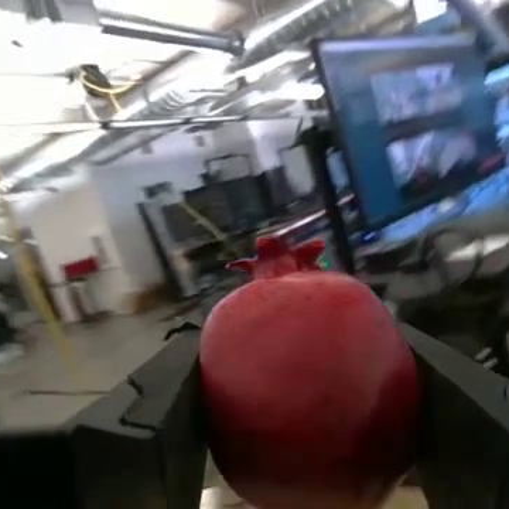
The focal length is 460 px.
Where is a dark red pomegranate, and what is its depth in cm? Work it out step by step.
Location: (308, 372)
Opposite edges: (202, 373), (416, 373)
Span in pixels = 416 - 202 = 214 px
Real span ≈ 3.9 cm
Distance = focal length · real span / span in pixels = 460 · 3.9 / 214 = 8.4 cm
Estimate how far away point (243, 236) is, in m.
5.236
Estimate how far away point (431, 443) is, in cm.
8.3
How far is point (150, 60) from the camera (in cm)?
481.4
